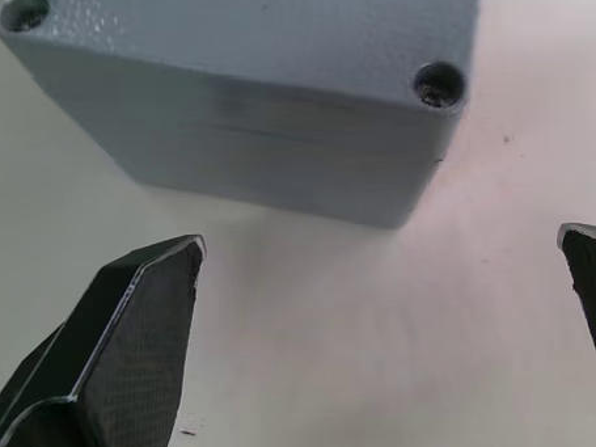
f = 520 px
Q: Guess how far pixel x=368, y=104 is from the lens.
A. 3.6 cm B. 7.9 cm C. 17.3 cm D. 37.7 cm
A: B.
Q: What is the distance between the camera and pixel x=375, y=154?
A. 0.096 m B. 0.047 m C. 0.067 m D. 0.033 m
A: A.
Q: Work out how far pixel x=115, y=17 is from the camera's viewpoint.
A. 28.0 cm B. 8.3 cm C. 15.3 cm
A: B.
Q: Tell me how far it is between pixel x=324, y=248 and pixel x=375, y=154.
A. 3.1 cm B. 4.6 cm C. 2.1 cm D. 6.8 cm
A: B.
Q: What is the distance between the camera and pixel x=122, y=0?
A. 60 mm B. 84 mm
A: B.
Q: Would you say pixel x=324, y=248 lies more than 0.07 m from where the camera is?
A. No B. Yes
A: B.
